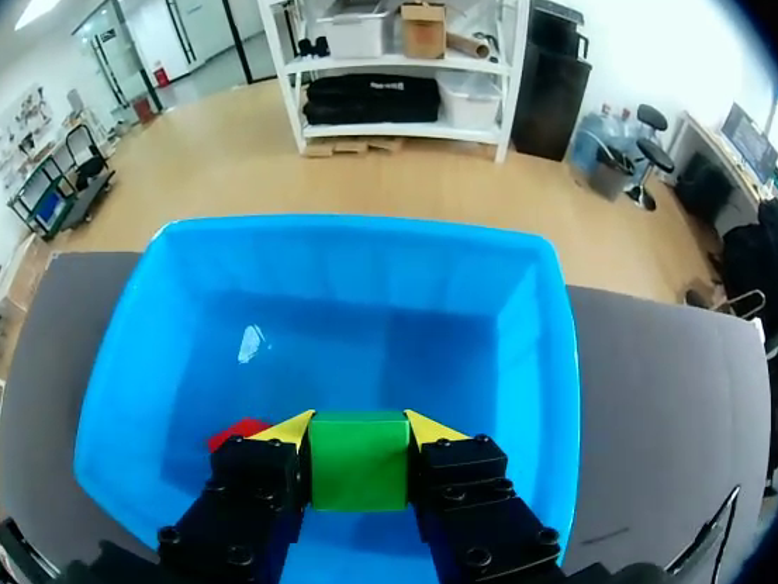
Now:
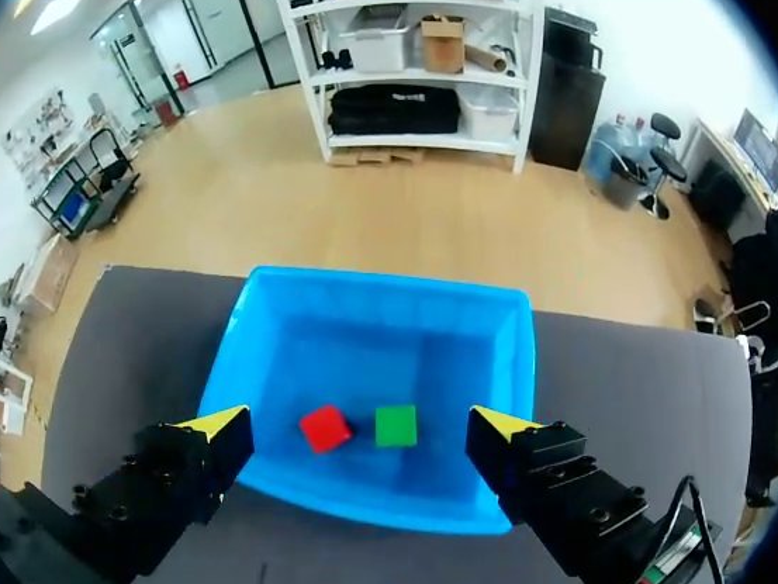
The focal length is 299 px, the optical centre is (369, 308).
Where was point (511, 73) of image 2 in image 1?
[494, 60]
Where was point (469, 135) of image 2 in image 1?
[449, 124]
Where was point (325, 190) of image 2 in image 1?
[299, 182]
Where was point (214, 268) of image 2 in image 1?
hidden
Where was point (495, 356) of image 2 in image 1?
[501, 340]
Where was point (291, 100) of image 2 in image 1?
[269, 94]
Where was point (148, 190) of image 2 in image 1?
[123, 188]
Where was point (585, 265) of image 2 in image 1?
[573, 255]
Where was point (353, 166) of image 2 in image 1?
[329, 157]
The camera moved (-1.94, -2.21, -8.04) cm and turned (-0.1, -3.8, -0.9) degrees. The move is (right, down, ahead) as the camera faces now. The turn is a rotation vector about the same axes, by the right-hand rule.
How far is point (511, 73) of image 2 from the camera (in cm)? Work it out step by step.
In image 1: (494, 60)
Lens distortion: too large to triangulate
Depth by eye ≈ 95.8 cm
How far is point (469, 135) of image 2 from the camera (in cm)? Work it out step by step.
In image 1: (449, 124)
Lens distortion: too large to triangulate
Depth by eye ≈ 134.5 cm
